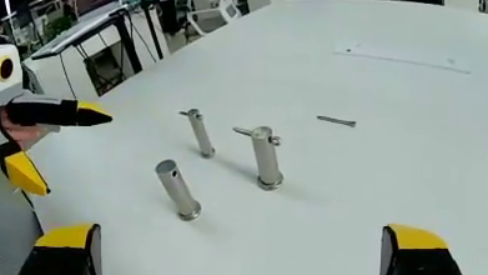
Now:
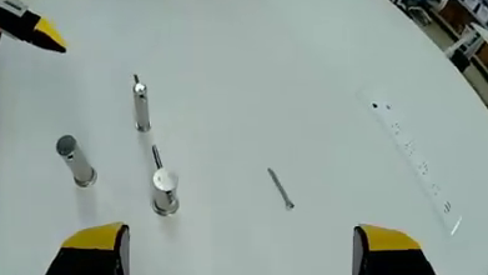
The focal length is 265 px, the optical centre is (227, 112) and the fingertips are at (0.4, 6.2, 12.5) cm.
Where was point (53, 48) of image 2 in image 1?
[99, 121]
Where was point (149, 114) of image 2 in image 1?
[208, 138]
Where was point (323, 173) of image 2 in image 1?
[353, 97]
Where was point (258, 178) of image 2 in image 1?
[316, 124]
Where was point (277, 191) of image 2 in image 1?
[336, 124]
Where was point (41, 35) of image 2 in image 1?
[85, 112]
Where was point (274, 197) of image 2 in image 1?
[337, 128]
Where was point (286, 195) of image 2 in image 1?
[344, 121]
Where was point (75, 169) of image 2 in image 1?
[179, 201]
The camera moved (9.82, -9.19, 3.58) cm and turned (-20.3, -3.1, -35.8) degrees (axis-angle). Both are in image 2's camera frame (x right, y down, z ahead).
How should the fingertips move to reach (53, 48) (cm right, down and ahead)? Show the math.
Same point in image 1: (99, 121)
Lens distortion: too large to triangulate
Depth ≈ 23.8 cm
Right of the camera ≈ -19.2 cm
Down from the camera ≈ -7.0 cm
From the fingertips = (right, down, depth) - fingertips = (-19.2, -7.0, 23.8) - (0.4, 6.2, 12.5) = (-19.6, -13.2, 11.3) cm
If I closed now, would that point be between the fingertips? no
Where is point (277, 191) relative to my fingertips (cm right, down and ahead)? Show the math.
Same point in image 1: (336, 124)
Lens distortion: small
Without the rotation = (336, 124) rotated by (20.3, 3.1, 35.8) degrees = (353, 102)
Shift in y = 102 - 191 = -89 px
Pixels from centre = 102 - 112 = -10 px
Depth = (focal length × move down - pixels from centre × move ahead) / shift = (265 × (-9.19) - (-10) × 3.58) / (-89) = (-2435.35 - (-35.8)) / (-89) = -2399.55 / (-89) = 27.0 cm
Right of the camera ≈ 5.3 cm
Down from the camera ≈ 8.5 cm
From the fingertips = (right, down, depth) - fingertips = (5.3, 8.5, 27.0) - (0.4, 6.2, 12.5) = (4.9, 2.3, 14.5) cm
If I closed now, would that point be between the fingertips? no
